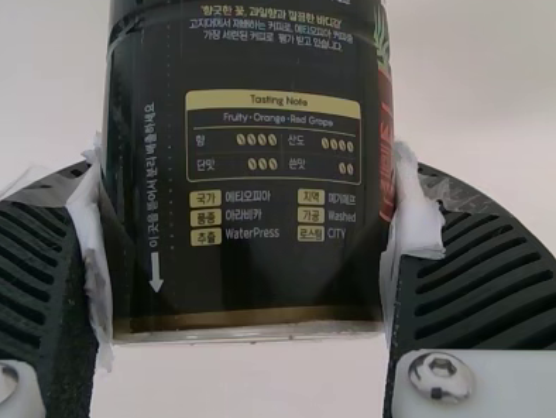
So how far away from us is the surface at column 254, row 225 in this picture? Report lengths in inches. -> 3.6
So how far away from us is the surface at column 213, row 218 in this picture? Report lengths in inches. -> 3.6
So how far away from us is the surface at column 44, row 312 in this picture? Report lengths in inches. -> 3.1
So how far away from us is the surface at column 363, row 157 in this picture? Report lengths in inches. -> 4.0
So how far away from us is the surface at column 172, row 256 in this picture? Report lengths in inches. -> 3.7
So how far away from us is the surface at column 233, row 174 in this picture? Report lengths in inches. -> 3.7
